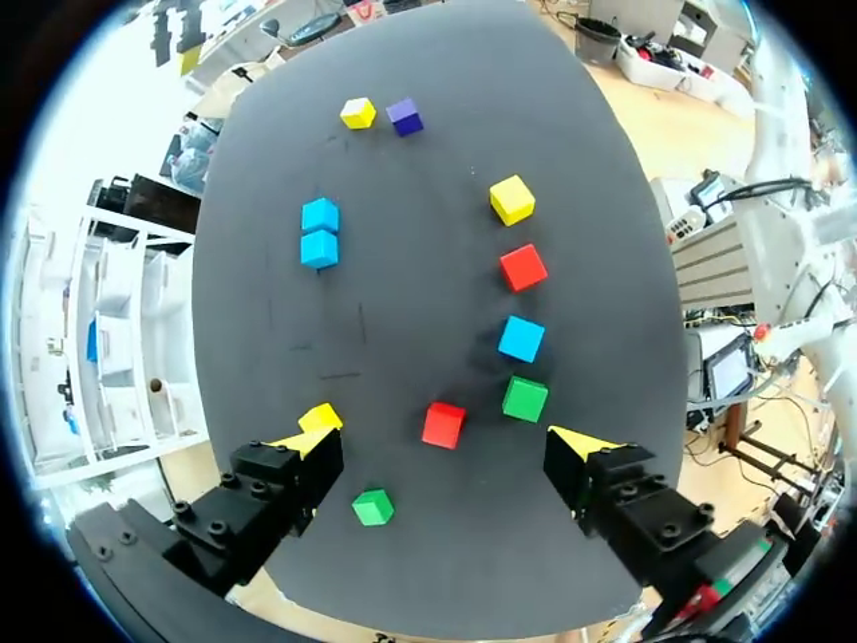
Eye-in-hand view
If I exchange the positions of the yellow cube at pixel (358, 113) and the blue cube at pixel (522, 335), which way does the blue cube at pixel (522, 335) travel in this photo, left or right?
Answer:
left
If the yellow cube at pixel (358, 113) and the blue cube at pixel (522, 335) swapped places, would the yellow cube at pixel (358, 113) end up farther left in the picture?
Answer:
no
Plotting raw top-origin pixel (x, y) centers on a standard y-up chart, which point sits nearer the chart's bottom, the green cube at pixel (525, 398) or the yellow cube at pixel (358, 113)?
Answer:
the yellow cube
